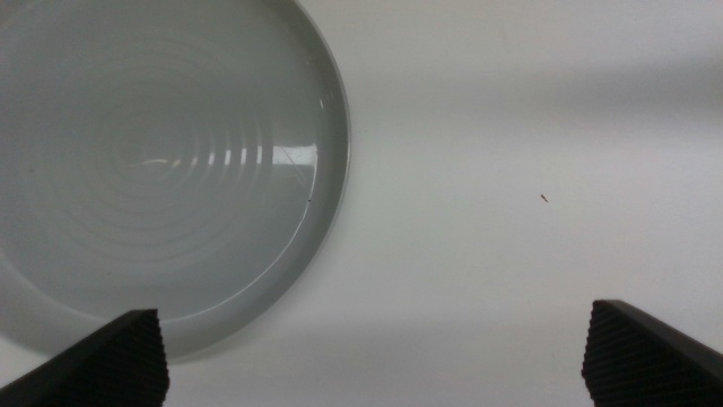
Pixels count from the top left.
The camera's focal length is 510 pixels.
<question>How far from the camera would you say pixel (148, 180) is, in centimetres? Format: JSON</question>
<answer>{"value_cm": 23.7}</answer>
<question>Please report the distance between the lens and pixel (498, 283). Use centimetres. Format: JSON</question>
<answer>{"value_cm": 23.7}</answer>
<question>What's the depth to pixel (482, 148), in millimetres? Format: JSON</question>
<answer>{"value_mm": 241}</answer>
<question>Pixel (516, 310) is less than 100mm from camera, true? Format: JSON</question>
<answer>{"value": false}</answer>
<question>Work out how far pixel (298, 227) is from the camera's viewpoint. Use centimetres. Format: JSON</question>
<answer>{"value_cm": 23.5}</answer>
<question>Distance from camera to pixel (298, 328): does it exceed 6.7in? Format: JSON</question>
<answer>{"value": true}</answer>
